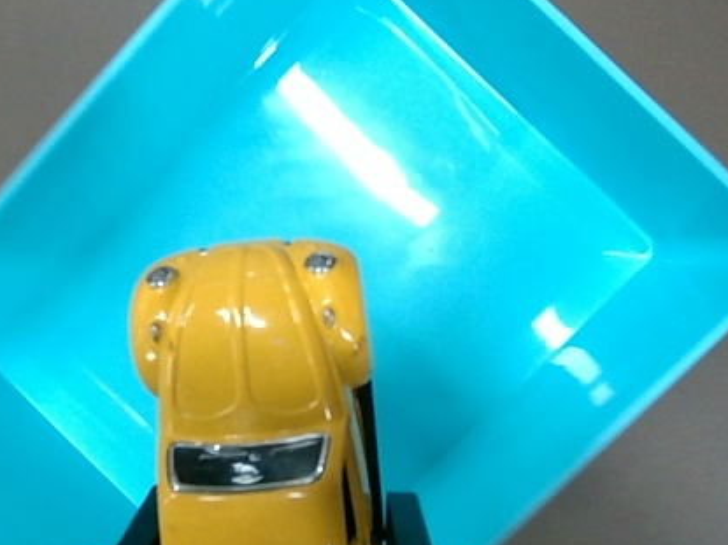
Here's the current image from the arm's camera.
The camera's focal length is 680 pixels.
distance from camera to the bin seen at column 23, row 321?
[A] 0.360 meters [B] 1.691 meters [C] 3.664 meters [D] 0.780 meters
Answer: [A]
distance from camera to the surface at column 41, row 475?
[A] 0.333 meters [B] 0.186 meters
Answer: [A]
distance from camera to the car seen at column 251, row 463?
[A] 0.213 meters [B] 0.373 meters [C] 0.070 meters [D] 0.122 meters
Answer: [D]
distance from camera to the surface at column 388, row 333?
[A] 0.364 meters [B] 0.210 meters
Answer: [A]
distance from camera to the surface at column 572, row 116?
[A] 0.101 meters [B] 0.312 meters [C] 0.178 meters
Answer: [B]
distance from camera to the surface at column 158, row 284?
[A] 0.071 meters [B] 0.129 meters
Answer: [B]
